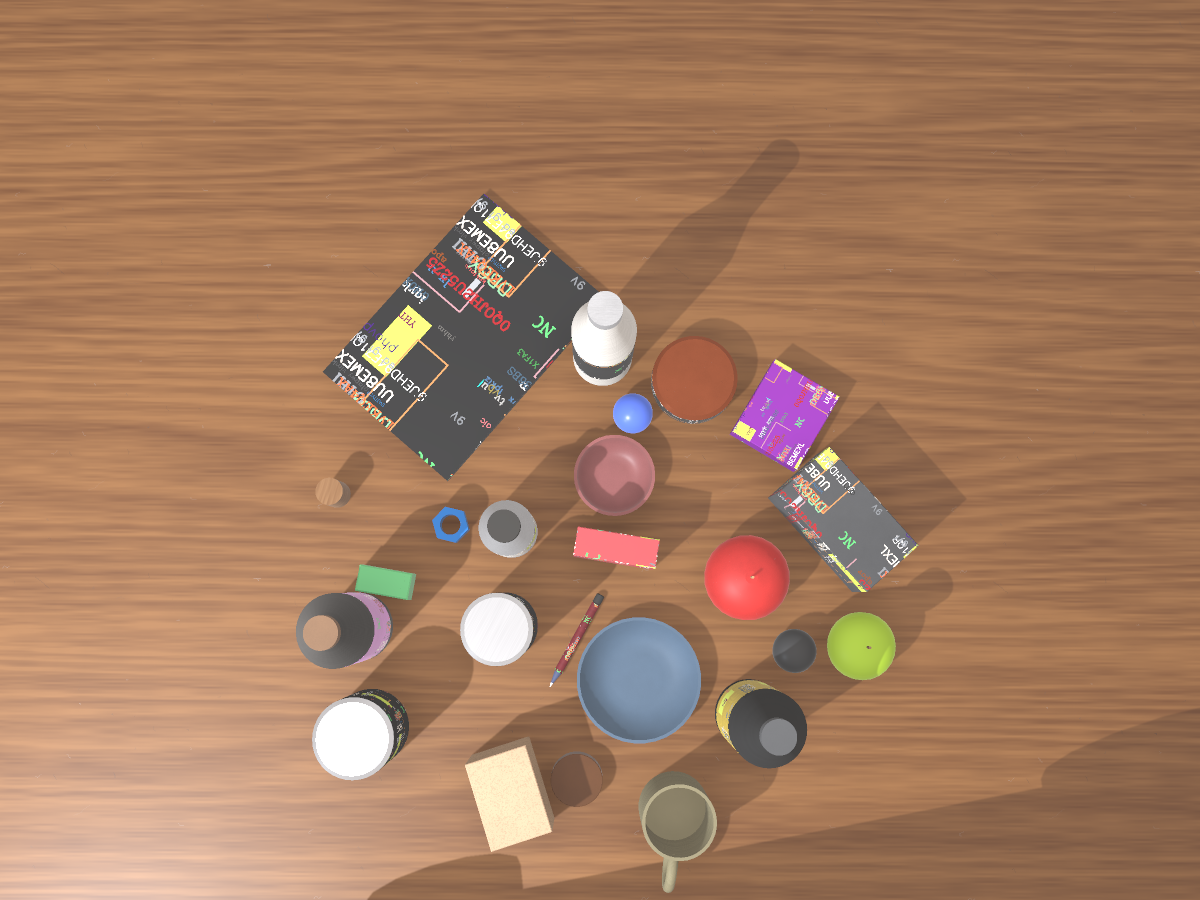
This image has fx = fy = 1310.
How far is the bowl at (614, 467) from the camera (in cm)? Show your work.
True size ~ 8.0 cm
Endpoints: (614, 435), (614, 515)
Apparent size = 515 - 435 = 80 px
Distance = focal length * true size / apparent size = 1310 * 8.0 / 80 = 131.0 cm
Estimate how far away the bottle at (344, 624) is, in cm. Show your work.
True size ~ 6.4 cm
Endpoints: (344, 593), (344, 666)
Apparent size = 666 - 593 = 73 px
Distance = focal length * true size / apparent size = 1310 * 6.4 / 73 = 114.8 cm
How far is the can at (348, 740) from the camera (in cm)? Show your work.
True size ~ 9.8 cm
Endpoints: (316, 757), (405, 712)
Apparent size = sqrt((405 - 316)**2 + (757 - 712)**2) = 100 px
Distance = focal length * true size / apparent size = 1310 * 9.8 / 100 = 128.4 cm
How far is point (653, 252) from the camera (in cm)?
134.5
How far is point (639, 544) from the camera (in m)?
1.237
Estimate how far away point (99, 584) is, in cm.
130.4
